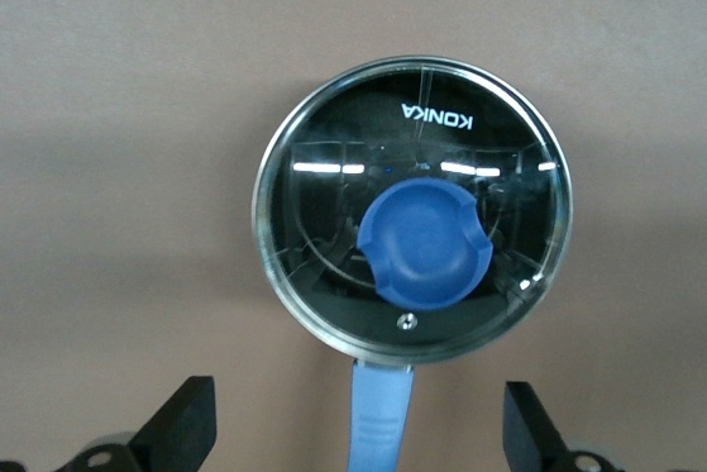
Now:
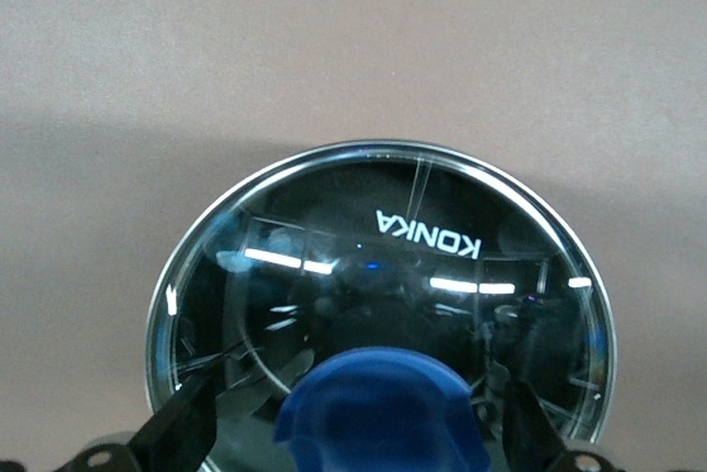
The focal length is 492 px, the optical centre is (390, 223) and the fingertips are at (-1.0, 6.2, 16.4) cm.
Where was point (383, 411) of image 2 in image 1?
[423, 221]
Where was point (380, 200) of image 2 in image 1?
[398, 104]
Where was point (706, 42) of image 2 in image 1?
out of view
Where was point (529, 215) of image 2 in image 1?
[505, 102]
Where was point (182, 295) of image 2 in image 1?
[269, 202]
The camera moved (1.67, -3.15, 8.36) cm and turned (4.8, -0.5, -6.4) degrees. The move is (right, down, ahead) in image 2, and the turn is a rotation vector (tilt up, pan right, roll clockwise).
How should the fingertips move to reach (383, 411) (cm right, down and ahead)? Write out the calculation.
In image 1: (423, 221)
Lens distortion: small
With the camera's turn undone = (423, 221) rotated by (-4.8, 0.5, 6.4) degrees = (425, 266)
Parallax in y = 266 - 411 = -145 px
Pixels from centre = 266 - 223 = 43 px
Depth = (focal length * move down - pixels from centre * move ahead) / parallax = (492 * (-3.15) - 43 * 8.36) / (-145) = (-1549.8 - 359.48) / (-145) = -1909.28 / (-145) = 13.2 cm
Right of the camera = (x - centre x) * depth / focal length = (383 - 390) * 13.2 / 492 = -0.2 cm
Down from the camera = (y - centre y) * depth / focal length = (411 - 223) * 13.2 / 492 = 5.0 cm
Offset = (right, down, depth) - fingertips = (-0.2, 5.0, 13.2) - (-1.0, 6.2, 16.4) = (0.8, -1.2, -3.2) cm
Would closing now pinch that exact spot? maybe
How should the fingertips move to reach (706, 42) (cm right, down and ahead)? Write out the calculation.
In image 1: out of view, so can't triangulate
Depth ≈ 24.2 cm
Right of the camera ≈ 15.7 cm
Down from the camera ≈ -9.0 cm
Offset = (right, down, depth) - fingertips = (15.7, -9.0, 24.2) - (-1.0, 6.2, 16.4) = (16.7, -15.2, 7.8) cm
Would closing now pinch that exact spot? no
